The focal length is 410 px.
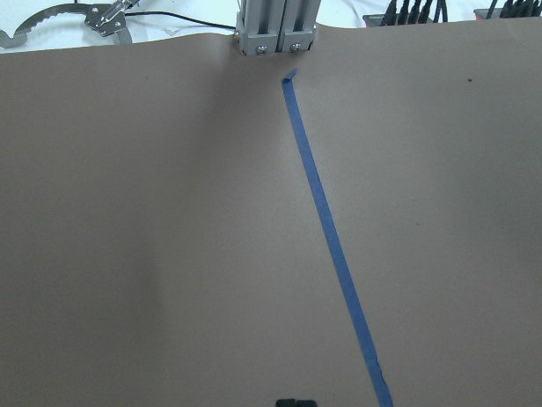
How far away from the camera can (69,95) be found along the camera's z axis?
33.8 cm

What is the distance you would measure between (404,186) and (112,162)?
0.777ft

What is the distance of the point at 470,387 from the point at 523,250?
0.12 m

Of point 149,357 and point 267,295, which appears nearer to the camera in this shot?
point 149,357

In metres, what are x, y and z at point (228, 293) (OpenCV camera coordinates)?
(-0.030, 0.063, 0.288)

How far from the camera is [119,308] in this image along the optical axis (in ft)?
0.90

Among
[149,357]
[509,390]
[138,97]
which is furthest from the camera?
[138,97]

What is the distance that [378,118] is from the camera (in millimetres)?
369

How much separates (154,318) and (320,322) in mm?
114

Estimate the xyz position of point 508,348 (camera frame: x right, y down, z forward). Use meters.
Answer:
(0.172, 0.105, 0.296)

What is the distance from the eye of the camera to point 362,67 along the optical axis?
1.288ft

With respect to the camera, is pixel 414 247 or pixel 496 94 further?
pixel 496 94

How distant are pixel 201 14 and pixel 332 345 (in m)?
0.45

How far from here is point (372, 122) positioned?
1.203 ft

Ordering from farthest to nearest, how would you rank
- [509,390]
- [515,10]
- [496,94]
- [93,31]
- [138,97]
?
[515,10], [93,31], [496,94], [138,97], [509,390]

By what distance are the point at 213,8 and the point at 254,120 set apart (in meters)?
0.28

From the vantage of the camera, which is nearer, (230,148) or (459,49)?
(230,148)

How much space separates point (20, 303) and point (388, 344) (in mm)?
250

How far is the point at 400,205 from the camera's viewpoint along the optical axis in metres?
0.34

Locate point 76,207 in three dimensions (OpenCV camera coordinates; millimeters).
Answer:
(-143, 3, 299)

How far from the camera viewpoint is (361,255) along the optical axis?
31.2 cm

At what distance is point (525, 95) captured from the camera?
0.41 meters

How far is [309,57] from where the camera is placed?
38.8 centimetres
